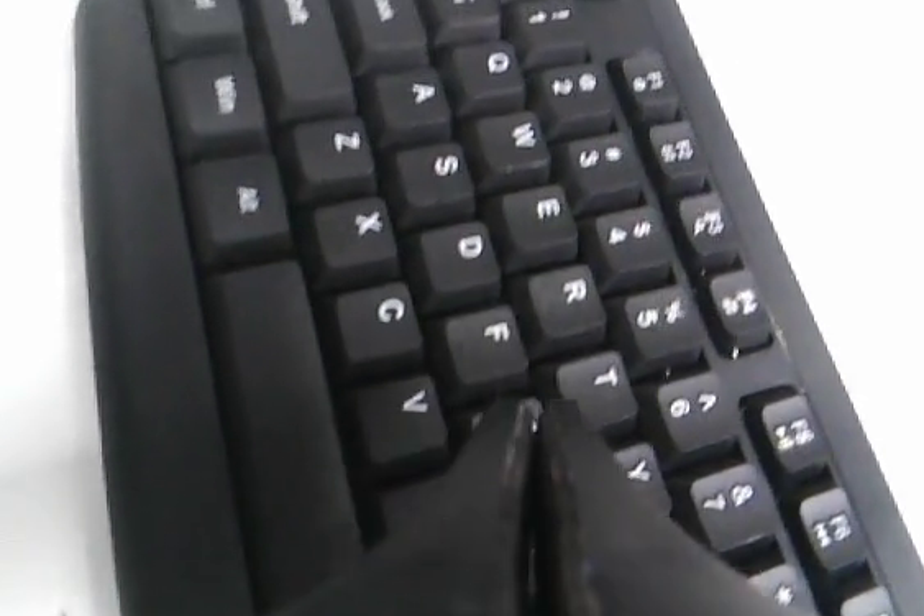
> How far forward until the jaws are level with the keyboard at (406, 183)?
Approx. 63mm.
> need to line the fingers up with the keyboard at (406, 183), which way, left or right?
Left.
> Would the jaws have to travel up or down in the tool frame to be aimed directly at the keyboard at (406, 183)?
Up.
